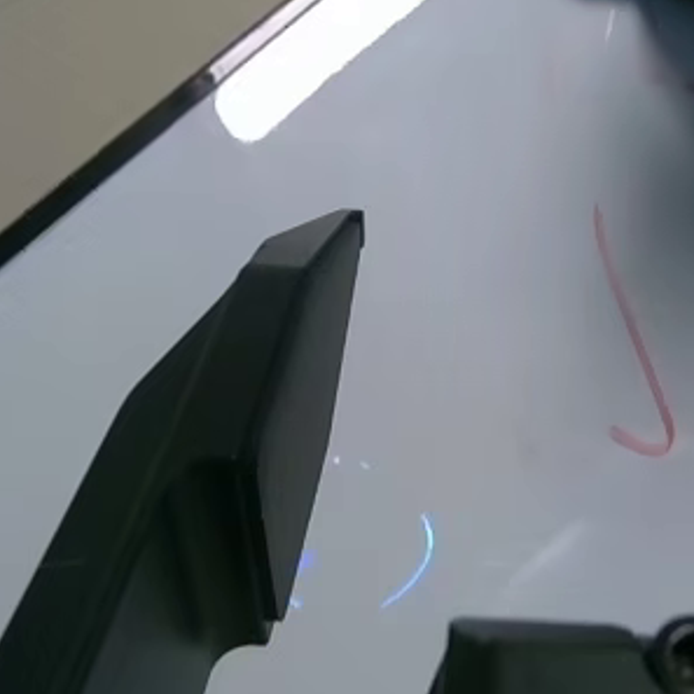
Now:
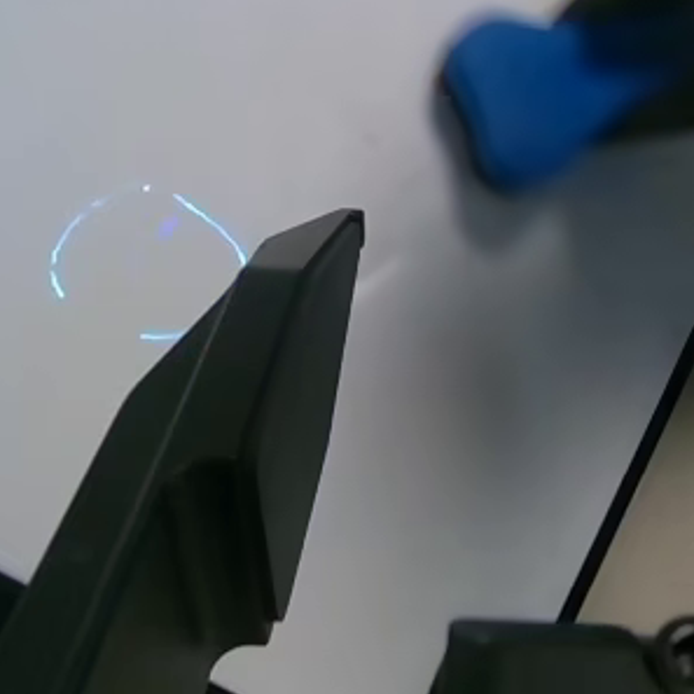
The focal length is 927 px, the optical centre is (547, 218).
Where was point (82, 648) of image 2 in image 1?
on the gripper
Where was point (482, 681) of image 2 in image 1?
on the gripper
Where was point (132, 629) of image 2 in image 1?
on the gripper
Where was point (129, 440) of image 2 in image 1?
on the gripper
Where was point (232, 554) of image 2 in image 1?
on the gripper
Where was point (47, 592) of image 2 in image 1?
on the gripper
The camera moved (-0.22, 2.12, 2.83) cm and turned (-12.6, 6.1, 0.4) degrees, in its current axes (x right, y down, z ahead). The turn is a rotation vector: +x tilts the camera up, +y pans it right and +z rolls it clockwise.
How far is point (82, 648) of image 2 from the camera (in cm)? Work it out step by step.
Match in image 1: it moves with the camera, so can't triangulate
Depth by eye ≈ 6.1 cm
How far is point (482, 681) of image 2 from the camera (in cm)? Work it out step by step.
Match in image 1: it moves with the camera, so can't triangulate
Depth by eye ≈ 5.7 cm
